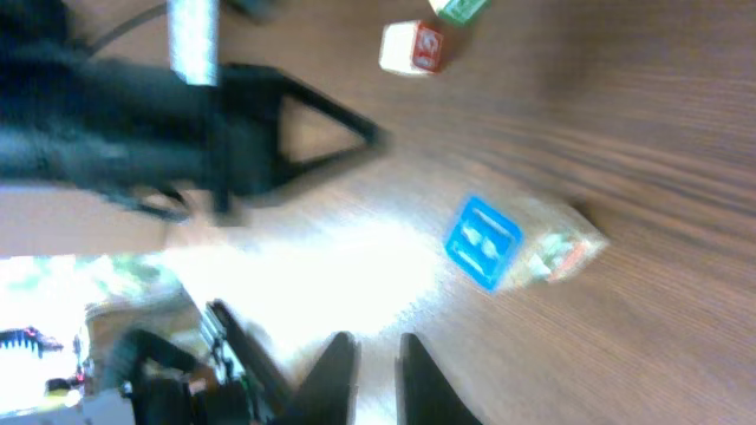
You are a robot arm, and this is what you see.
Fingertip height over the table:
0.168m.
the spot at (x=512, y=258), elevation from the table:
0.090m.
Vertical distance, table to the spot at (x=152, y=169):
0.192m.
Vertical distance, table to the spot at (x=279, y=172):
0.138m.
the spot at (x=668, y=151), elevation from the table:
0.000m.
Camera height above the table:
0.232m.
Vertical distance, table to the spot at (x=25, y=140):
0.233m.
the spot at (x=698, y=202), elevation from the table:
0.000m.
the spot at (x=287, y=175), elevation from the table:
0.132m.
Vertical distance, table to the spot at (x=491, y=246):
0.090m.
